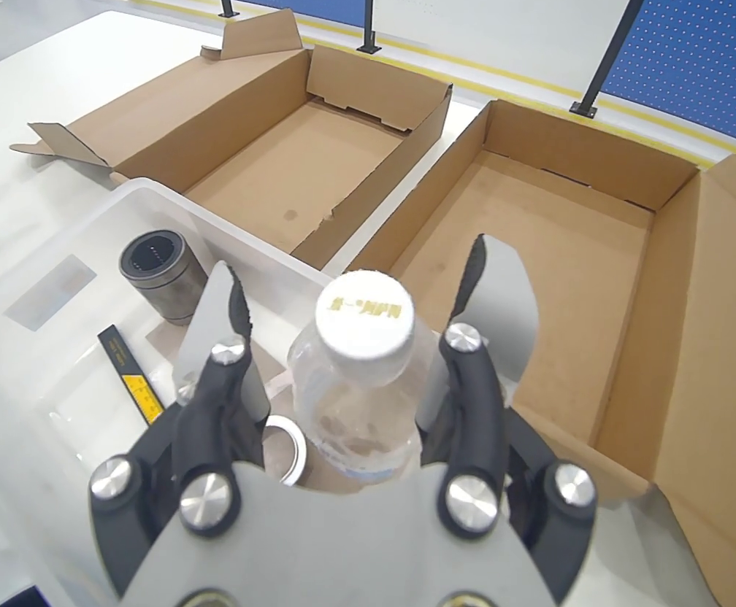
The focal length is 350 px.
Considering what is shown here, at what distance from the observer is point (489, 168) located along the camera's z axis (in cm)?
40.9

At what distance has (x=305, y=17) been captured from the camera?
229.4cm

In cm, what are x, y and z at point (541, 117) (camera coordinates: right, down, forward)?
(18.9, -20.0, 36.7)

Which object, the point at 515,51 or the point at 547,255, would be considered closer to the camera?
the point at 547,255

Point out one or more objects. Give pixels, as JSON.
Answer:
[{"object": "clear white-capped bottle", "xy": [355, 399]}]

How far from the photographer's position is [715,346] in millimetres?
237

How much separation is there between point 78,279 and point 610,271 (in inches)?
18.28

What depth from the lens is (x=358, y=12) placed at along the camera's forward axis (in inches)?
80.70

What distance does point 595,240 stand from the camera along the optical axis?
359 millimetres

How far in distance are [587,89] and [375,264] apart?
2.10 meters

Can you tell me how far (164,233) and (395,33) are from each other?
2.43 metres

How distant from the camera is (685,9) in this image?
119.8cm

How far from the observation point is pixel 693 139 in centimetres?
175.4

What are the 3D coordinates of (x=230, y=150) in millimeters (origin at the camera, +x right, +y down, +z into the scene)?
(-172, -190, 410)

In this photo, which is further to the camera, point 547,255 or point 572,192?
point 572,192

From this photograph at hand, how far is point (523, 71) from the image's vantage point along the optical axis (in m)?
1.80

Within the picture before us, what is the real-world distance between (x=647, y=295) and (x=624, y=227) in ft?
0.33
